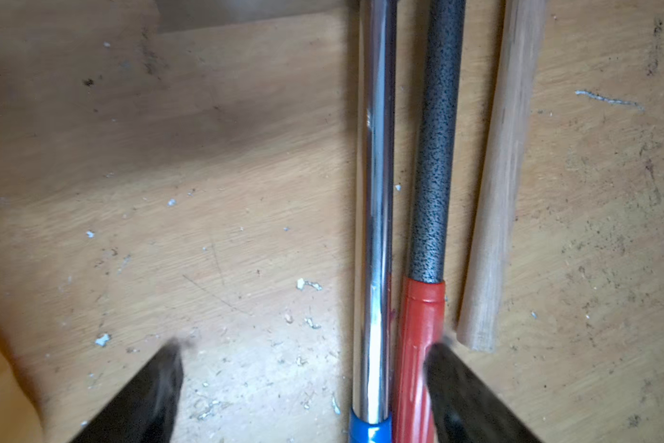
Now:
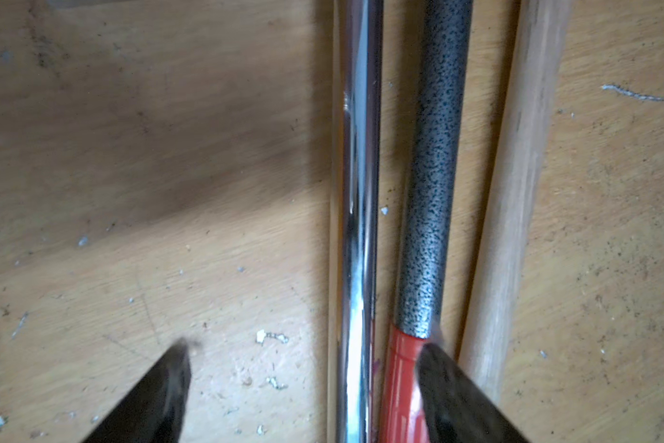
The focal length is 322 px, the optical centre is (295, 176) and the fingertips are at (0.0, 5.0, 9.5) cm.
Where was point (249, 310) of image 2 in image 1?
[292, 262]
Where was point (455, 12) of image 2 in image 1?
[450, 33]
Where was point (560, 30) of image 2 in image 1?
[533, 47]
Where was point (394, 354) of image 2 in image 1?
[407, 299]
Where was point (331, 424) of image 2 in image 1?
[356, 362]
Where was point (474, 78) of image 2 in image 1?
[469, 84]
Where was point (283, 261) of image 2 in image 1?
[319, 224]
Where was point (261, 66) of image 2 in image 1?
[304, 74]
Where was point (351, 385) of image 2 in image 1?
[373, 335]
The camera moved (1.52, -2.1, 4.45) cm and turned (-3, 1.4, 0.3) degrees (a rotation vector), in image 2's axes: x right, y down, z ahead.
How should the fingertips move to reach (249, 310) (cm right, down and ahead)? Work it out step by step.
In image 1: (292, 262)
Lens distortion: small
Corrected for the turn = (292, 262) rotated by (3, -1.4, -0.3) degrees = (285, 244)
Shift in y = 244 - 310 = -66 px
Pixels from centre = 244 - 176 = 68 px
Depth = (focal length × move down - pixels from centre × move ahead) / shift = (322 × (-2.1) - 68 × 4.45) / (-66) = (-676.2 - 302.6) / (-66) = -978.8 / (-66) = 14.8 cm
Right of the camera ≈ -2.1 cm
Down from the camera ≈ 5.8 cm
From the fingertips = (right, down, depth) - fingertips = (-2.1, 5.8, 14.8) - (0.0, 5.0, 9.5) = (-2.1, 0.8, 5.3) cm
Is that point where the fingertips would close? no
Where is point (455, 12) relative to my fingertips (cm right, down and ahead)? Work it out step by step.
In image 1: (450, 33)
Lens distortion: small
Corrected for the turn = (450, 33) rotated by (3, -1.4, -0.3) degrees = (443, 13)
Shift in x = 443 - 455 = -12 px
Pixels from centre = 443 - 295 = 148 px
Depth = (focal length × move right - pixels from centre × move ahead) / shift = (322 × 1.52 - 148 × 4.45) / (-12) = (489.44 - 658.6) / (-12) = -169.16 / (-12) = 14.1 cm
Right of the camera ≈ 7.0 cm
Down from the camera ≈ -6.8 cm
From the fingertips = (right, down, depth) - fingertips = (7.0, -6.8, 14.1) - (0.0, 5.0, 9.5) = (7.0, -11.8, 4.6) cm
Is that point where the fingertips would close? no
